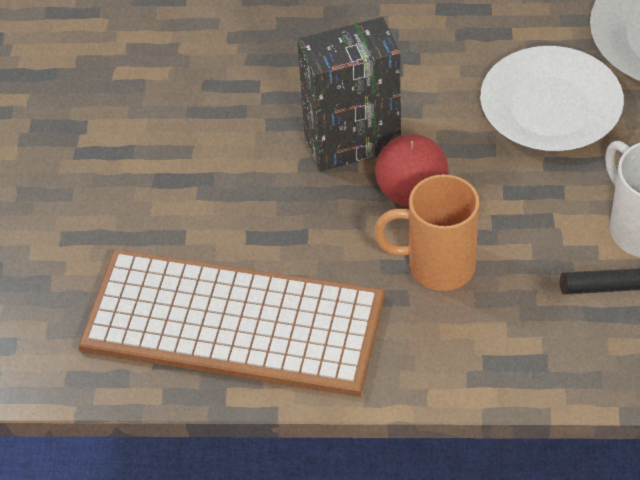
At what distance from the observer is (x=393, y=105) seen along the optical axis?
1.852 m

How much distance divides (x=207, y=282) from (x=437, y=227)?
0.260 meters

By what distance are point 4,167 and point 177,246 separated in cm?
23.9

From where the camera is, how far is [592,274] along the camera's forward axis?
1.623 m

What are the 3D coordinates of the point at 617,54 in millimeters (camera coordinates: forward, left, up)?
(1974, -350, 218)

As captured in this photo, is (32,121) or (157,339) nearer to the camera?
(157,339)

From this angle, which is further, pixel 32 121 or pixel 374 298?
pixel 32 121

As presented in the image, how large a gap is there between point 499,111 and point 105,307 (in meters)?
0.509

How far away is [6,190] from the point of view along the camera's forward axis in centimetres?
190.4

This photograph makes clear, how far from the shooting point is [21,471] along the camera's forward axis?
247.2 cm

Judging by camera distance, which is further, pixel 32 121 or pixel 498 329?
pixel 32 121

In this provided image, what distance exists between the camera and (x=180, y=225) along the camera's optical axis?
6.110 ft

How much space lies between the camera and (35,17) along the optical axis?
207.4cm

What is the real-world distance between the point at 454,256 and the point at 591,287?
0.178 m

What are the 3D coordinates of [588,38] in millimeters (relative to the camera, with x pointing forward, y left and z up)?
(2012, -322, 241)

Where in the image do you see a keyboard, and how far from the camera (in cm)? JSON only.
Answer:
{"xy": [234, 322], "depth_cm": 175.8}

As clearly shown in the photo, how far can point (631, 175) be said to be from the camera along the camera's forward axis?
181.2cm

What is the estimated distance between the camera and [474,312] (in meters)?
1.773
